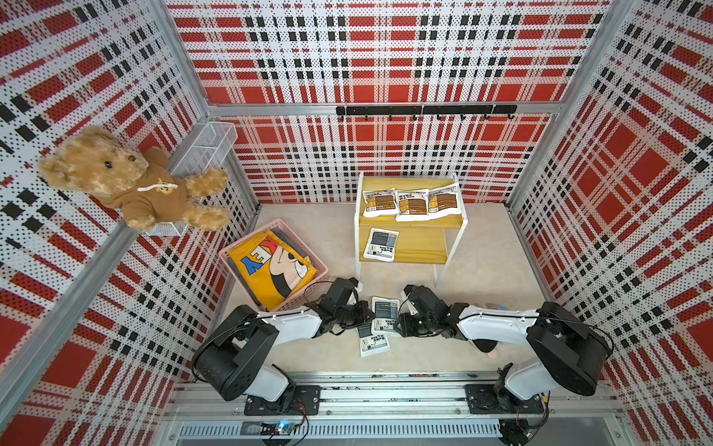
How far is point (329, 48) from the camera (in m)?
0.792
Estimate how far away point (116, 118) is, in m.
0.607
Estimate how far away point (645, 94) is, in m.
0.668
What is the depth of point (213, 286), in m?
0.972
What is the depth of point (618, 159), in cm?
73.9
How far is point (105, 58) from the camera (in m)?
0.584
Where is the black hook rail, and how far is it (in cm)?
(509, 110), 90.6 cm
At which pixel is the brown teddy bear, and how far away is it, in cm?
(146, 187), 55.5 cm
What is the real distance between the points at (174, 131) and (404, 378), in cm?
98.7
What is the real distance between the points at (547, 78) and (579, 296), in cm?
70.6
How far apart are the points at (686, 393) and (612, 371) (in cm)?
18.7
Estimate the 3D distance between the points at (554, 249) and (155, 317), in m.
1.276
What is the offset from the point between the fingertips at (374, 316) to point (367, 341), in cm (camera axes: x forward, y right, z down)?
-3.9, -2.2, 6.4
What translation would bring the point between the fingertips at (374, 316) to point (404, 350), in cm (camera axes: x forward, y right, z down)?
-4.4, 9.4, 9.0
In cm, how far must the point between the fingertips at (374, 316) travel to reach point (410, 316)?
14.2
